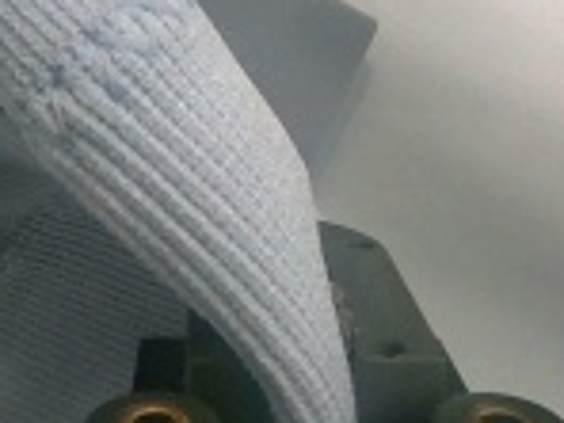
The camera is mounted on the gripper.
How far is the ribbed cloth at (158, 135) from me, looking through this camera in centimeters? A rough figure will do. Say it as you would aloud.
eight centimetres
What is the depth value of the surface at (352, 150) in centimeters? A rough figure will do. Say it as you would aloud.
twenty-two centimetres
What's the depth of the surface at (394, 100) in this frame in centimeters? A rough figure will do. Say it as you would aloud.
twenty-three centimetres
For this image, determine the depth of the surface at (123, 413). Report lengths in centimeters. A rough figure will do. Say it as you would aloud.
seven centimetres
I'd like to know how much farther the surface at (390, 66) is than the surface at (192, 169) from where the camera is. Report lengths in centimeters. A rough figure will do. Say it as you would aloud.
sixteen centimetres
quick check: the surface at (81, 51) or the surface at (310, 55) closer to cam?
the surface at (81, 51)
